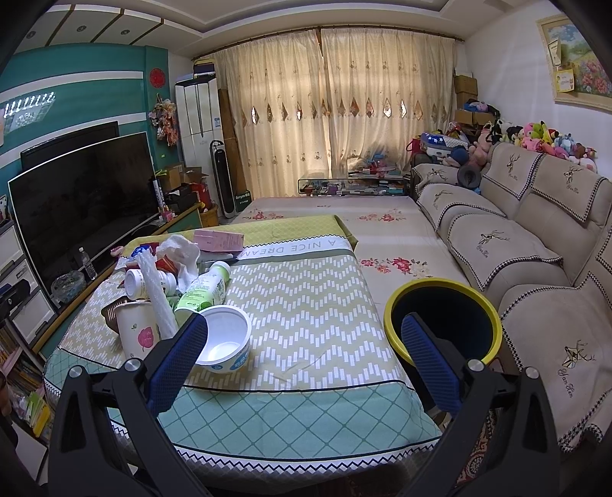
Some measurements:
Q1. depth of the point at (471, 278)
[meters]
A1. 0.974

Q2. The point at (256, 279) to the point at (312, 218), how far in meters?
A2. 0.229

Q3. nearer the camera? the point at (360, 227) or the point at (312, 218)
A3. point at (312, 218)

